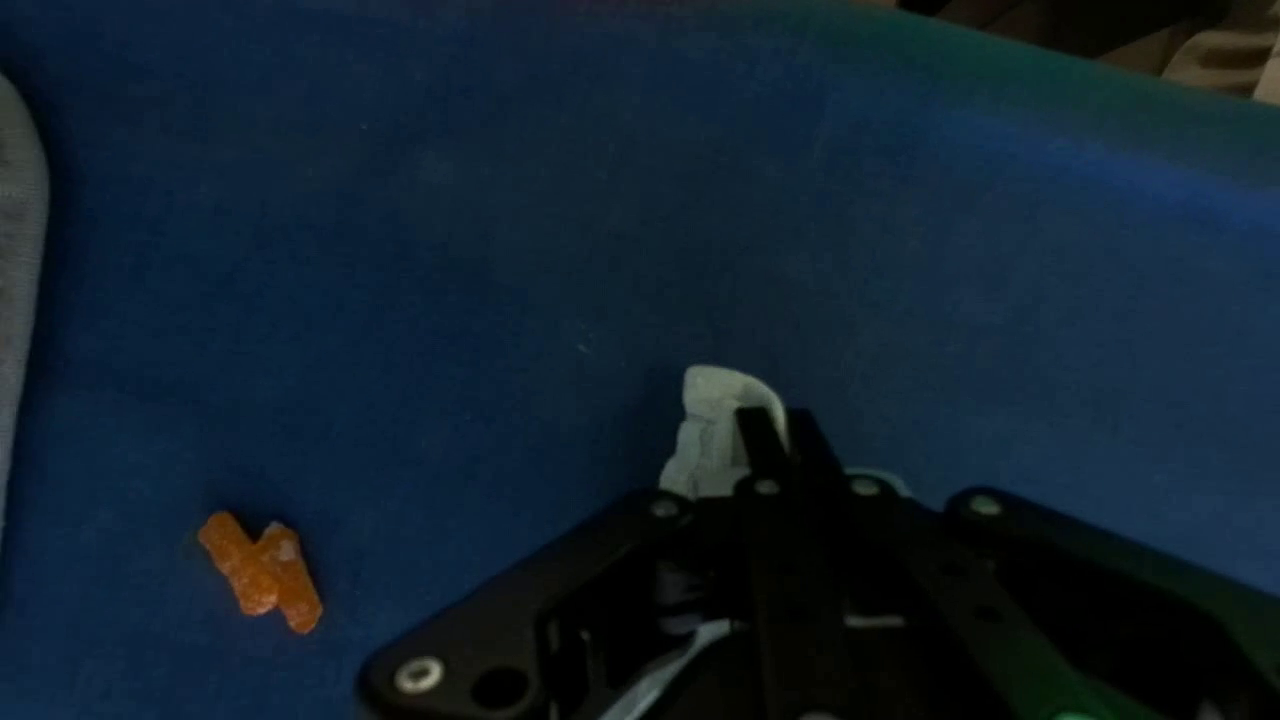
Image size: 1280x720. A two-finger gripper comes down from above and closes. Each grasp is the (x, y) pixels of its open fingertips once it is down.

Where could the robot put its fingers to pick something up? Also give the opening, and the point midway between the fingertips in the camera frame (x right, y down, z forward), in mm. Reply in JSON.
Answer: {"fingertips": [[216, 607], [329, 523]], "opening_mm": 44, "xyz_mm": [-107, 58, 212]}

